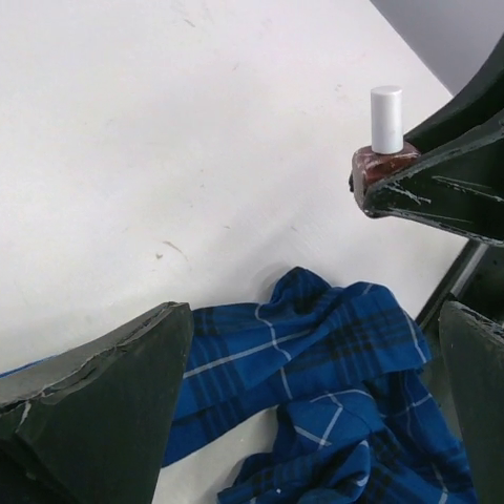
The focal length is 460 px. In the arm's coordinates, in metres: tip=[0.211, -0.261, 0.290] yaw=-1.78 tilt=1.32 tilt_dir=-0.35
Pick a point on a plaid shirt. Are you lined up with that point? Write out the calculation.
Plaid shirt: pixel (339, 358)
Where the gripper would land, going straight down: (158, 394)
Error right in the image: about 0.135 m
Error up in the image: about 0.033 m
Image right, in the arm's axes = (cos(yaw), sin(yaw)) = (cos(-1.78), sin(-1.78)) = (-0.208, -0.978)
Image up, in the arm's axes = (-sin(yaw), cos(yaw)) = (0.978, -0.208)
Move = error right * image right + error up * image up = 0.135 * (-0.208, -0.978) + 0.033 * (0.978, -0.208) = (0.004, -0.139) m
Target = tip + move = (0.211, -0.261) + (0.004, -0.139) = (0.215, -0.400) m
Length of the move = sqrt(0.004^2 + (-0.139)^2) = 0.139 m
Lined up (within 0.02 m)? 0.139 >= 0.02, so no
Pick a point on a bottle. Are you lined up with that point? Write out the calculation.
Bottle: pixel (383, 158)
Where the gripper would land, going straight down: (158, 394)
Error right in the image: about 0.053 m
Error up in the image: about 0.095 m
Image right, in the arm's axes = (cos(yaw), sin(yaw)) = (cos(-1.78), sin(-1.78)) = (-0.208, -0.978)
Image up, in the arm's axes = (-sin(yaw), cos(yaw)) = (0.978, -0.208)
Move = error right * image right + error up * image up = 0.053 * (-0.208, -0.978) + 0.095 * (0.978, -0.208) = (0.082, -0.072) m
Target = tip + move = (0.211, -0.261) + (0.082, -0.072) = (0.293, -0.333) m
Length of the move = sqrt(0.082^2 + (-0.072)^2) = 0.109 m
Lined up (within 0.02 m)? 0.109 >= 0.02, so no
